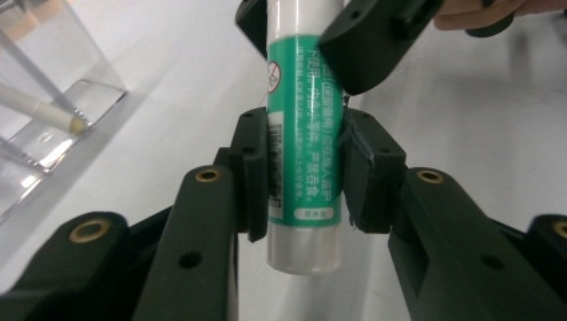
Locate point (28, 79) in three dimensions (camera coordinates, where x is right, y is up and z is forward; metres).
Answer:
(-0.147, 0.047, 0.166)

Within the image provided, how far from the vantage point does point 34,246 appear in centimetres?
16.2

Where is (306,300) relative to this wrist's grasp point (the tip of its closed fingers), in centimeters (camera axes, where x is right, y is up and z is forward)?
(0.6, -6.8, 2.4)

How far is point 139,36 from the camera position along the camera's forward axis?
28.3 cm

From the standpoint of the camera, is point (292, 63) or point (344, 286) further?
point (344, 286)

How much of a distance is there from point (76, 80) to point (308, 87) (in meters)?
0.18

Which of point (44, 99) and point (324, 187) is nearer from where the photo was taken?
point (324, 187)

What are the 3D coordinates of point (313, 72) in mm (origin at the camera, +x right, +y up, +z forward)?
(9, 26, 84)

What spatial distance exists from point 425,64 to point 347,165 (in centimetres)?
16.5

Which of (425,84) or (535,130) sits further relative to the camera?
(425,84)

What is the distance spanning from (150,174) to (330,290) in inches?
5.02

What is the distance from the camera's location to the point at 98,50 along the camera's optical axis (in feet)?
0.67

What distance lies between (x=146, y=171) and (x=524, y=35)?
11.59 inches

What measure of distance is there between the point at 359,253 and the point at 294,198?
0.07 m

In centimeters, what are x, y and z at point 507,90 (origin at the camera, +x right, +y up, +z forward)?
(14.8, 4.7, 19.1)

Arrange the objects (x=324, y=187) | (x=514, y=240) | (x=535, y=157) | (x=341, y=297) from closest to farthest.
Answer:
(x=514, y=240), (x=324, y=187), (x=341, y=297), (x=535, y=157)

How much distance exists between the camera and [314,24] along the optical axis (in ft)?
0.29

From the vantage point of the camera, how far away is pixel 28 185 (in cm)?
18.3

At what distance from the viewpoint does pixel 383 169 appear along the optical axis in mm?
77

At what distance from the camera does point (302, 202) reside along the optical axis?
93mm

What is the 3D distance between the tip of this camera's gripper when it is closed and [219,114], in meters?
0.12

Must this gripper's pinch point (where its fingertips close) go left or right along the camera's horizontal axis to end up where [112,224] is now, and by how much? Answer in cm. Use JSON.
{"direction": "left", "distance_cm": 4.0}

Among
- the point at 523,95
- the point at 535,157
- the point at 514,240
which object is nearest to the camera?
the point at 514,240

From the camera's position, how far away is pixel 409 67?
0.21m

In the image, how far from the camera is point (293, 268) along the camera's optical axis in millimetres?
96

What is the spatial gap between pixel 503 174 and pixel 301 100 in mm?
136

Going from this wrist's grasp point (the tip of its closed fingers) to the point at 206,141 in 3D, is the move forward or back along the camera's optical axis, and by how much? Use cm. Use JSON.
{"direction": "forward", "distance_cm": 8.6}
